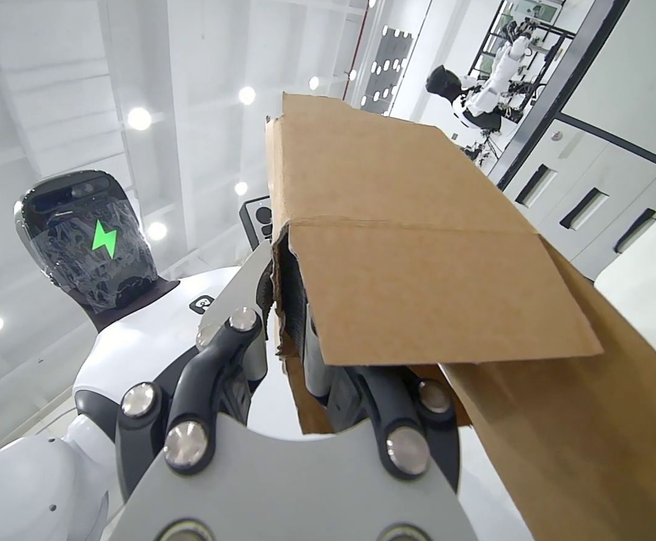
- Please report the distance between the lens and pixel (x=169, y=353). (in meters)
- 0.331 m
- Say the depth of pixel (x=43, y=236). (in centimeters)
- 35.2 cm
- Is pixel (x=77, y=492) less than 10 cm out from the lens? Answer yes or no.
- No
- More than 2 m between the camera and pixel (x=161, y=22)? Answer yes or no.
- Yes
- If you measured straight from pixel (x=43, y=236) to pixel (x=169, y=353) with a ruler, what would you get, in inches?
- 9.6 in
